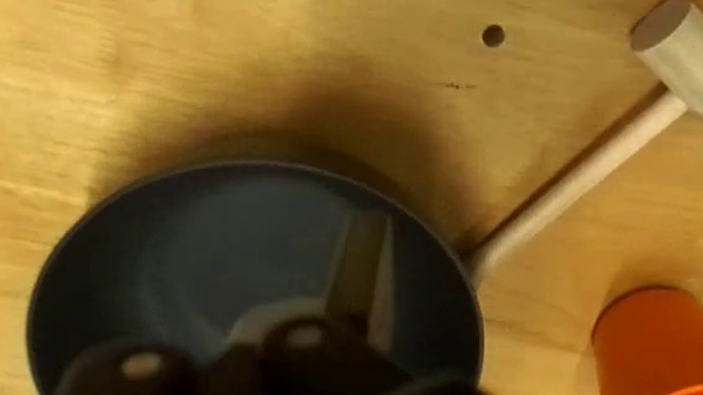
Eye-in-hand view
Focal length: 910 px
Of the point at 184,190 and the point at 95,358, the one in front from the camera's view is the point at 95,358.
The point at 413,203 appears at a camera distance of 40.4 cm.
The point at 552,273 has a depth from the camera of 41.9 cm.
From the point at 36,58 to the point at 19,10 it is 2.0 cm.
